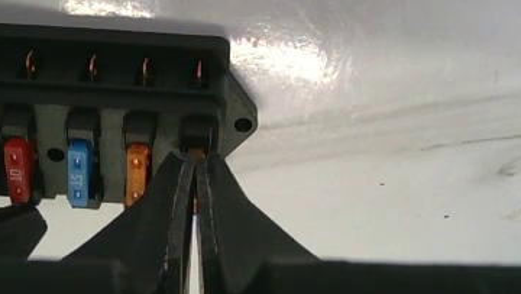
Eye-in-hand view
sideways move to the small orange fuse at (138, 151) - Left 12 millimetres.
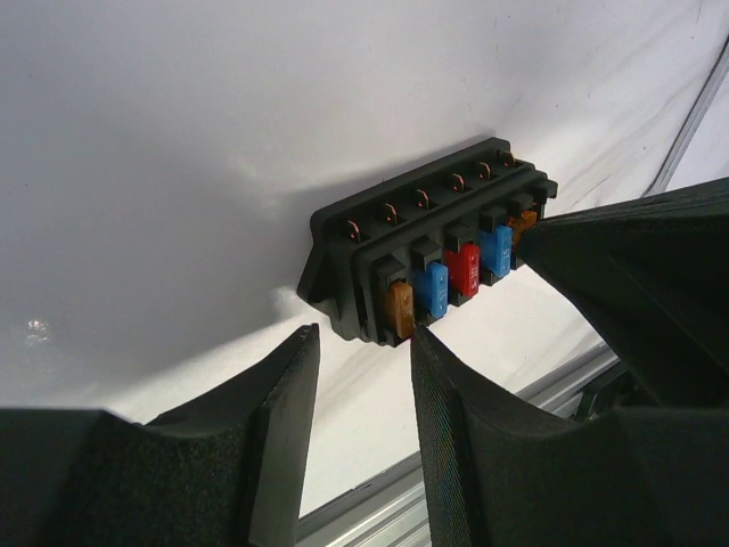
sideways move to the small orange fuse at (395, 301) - Right 16 millimetres.
